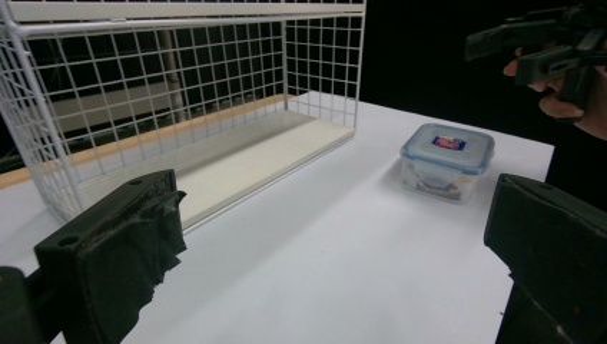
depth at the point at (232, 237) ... 306 millimetres
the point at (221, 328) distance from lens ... 221 millimetres
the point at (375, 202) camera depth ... 361 millimetres
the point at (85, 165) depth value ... 420 millimetres
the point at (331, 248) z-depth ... 294 millimetres
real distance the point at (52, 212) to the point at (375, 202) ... 360 millimetres
